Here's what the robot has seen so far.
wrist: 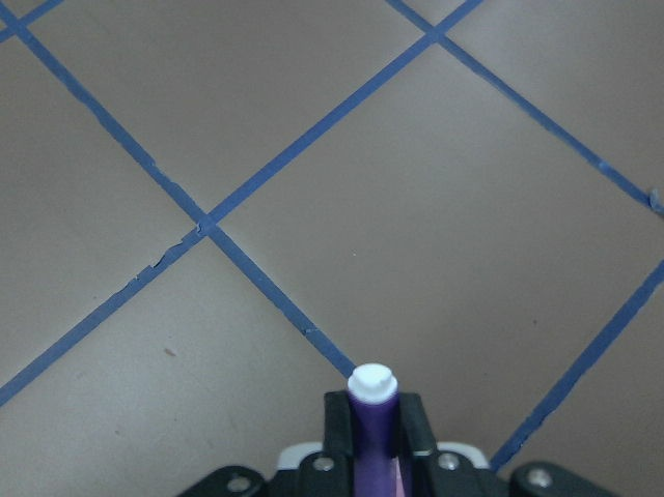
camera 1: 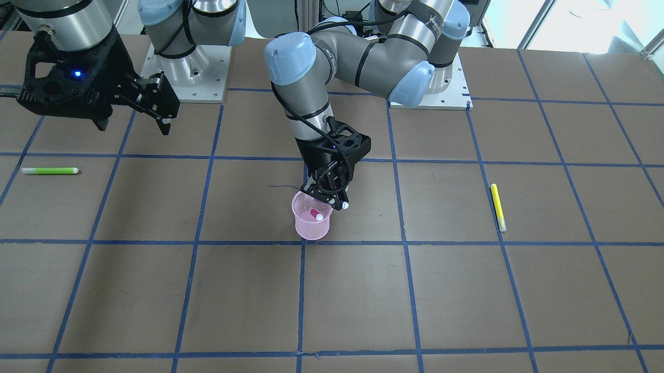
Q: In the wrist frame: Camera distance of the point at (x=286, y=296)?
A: Approximately 0.323 m.
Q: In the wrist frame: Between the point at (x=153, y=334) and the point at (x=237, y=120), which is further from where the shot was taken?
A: The point at (x=237, y=120).
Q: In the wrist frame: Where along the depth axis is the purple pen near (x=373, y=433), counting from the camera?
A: Approximately 0.145 m.
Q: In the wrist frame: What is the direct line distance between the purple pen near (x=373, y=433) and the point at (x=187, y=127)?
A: Approximately 0.288 m.
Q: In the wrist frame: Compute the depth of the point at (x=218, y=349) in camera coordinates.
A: Approximately 0.311 m.
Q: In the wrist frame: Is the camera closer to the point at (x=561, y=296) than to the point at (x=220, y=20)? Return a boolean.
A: True
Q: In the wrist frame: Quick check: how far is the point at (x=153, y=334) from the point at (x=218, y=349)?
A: Approximately 0.044 m.
